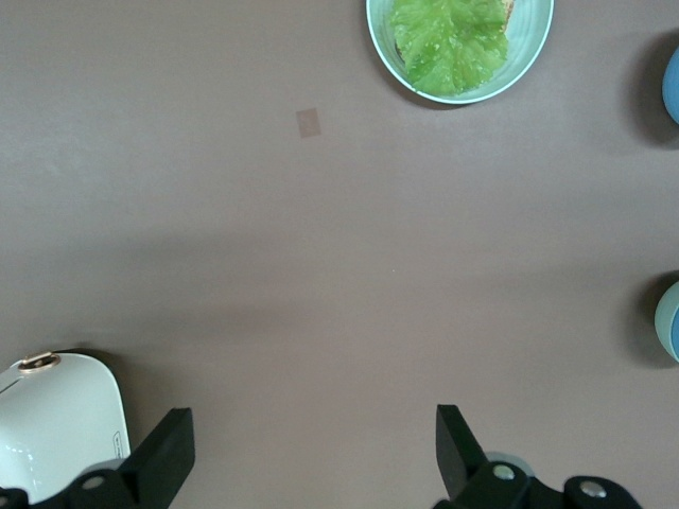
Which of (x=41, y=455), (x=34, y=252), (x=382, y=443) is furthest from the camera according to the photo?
(x=382, y=443)

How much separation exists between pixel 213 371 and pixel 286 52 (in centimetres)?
39.3

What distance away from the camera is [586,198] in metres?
0.498

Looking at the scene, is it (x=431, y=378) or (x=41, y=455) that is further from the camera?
(x=431, y=378)

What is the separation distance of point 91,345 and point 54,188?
0.195m

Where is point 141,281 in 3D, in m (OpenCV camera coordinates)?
(-0.244, 0.027, 0.496)

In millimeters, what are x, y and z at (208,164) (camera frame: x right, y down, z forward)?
(-154, -108, 470)

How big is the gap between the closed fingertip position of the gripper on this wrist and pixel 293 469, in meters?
0.461

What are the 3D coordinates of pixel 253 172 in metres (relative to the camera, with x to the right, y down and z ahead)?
(-0.104, -0.100, 0.474)

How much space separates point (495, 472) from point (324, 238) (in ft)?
1.324

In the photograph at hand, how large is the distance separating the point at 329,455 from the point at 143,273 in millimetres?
342

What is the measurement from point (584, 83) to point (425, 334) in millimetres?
350

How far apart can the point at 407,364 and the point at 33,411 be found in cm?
40.8

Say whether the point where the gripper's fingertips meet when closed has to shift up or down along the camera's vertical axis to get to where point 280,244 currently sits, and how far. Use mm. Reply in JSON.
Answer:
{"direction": "up", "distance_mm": 80}

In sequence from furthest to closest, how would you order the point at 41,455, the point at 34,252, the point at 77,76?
1. the point at 34,252
2. the point at 77,76
3. the point at 41,455

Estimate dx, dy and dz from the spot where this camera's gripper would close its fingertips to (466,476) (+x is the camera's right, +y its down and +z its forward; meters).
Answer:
(0.044, -0.002, -0.051)

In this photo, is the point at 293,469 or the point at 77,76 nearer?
the point at 77,76

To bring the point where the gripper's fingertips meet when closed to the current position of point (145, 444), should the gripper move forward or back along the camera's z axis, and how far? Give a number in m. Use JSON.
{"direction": "back", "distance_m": 0.042}

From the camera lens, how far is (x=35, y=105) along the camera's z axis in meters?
0.449

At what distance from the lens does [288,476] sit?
56.4cm

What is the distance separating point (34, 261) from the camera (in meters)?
0.485

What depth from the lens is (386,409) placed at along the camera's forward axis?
0.548m

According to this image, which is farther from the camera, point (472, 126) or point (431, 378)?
point (431, 378)

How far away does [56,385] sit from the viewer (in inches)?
16.95

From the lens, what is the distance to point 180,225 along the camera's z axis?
483mm

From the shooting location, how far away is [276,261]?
0.498m

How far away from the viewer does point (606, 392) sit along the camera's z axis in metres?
0.556
